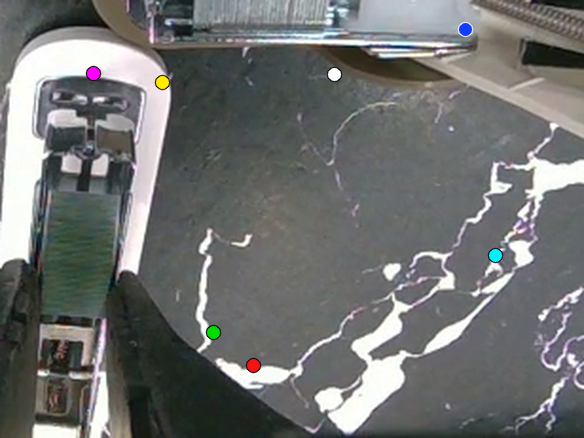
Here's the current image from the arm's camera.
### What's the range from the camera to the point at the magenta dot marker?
14.2 cm

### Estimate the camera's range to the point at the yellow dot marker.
14.7 cm

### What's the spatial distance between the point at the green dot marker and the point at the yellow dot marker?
7.4 cm

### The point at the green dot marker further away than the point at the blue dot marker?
yes

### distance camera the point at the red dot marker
20.8 cm

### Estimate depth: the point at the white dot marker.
16.4 cm

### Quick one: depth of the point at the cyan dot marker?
20.0 cm

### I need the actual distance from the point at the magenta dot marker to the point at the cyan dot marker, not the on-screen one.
10.3 cm

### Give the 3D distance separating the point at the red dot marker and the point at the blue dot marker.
10.3 cm

